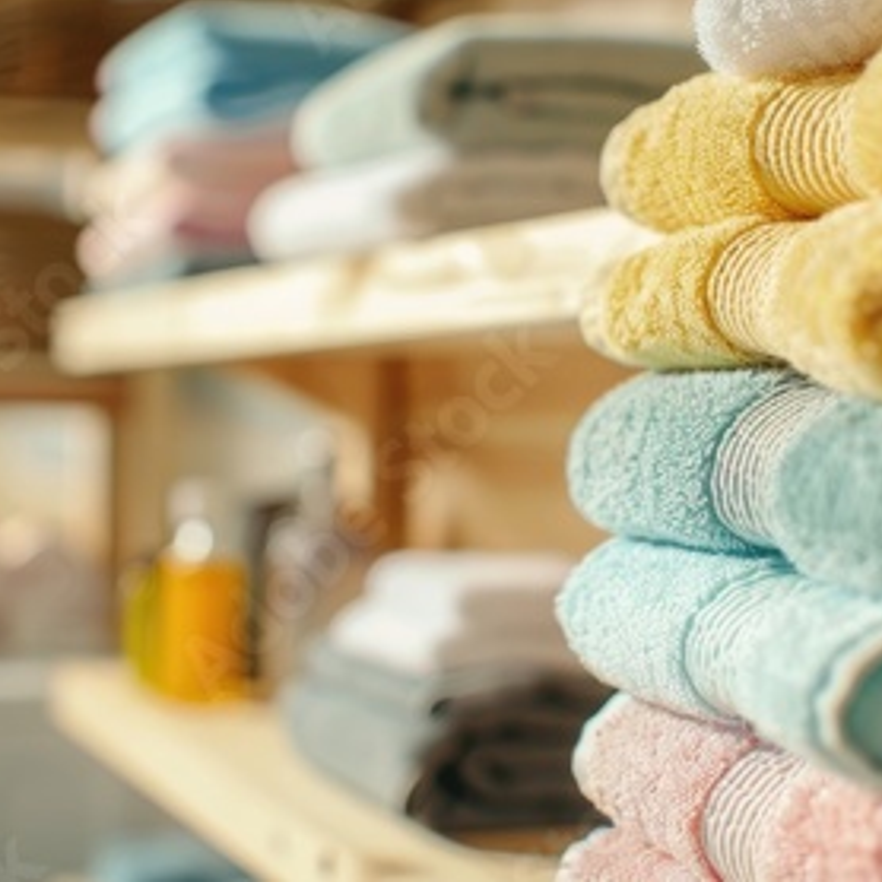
The distance between the lens and the point at <39, 474> is 4.64 m.
The distance between the lens and the gray folded towel near <445, 740> is 2.55 m.
The distance between the lens and the white folded towel near <417, 198> is 2.52 m.
The distance between the lens and the point at <318, 223> is 2.69 m.
The distance between the lens and the point at <728, 1> is 1.83 m.
